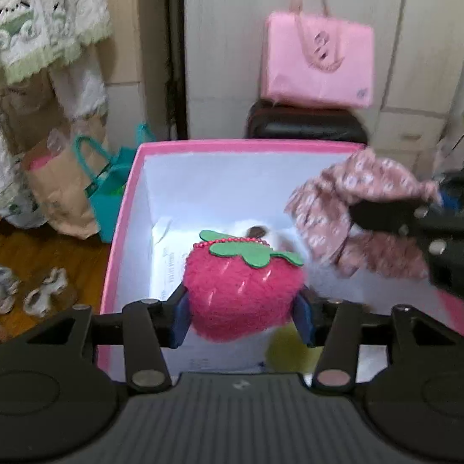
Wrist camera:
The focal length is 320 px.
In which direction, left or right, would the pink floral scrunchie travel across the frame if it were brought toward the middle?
left
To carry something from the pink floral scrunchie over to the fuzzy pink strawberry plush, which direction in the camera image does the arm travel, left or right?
left
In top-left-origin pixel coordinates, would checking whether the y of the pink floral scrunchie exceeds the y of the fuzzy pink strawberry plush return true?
no
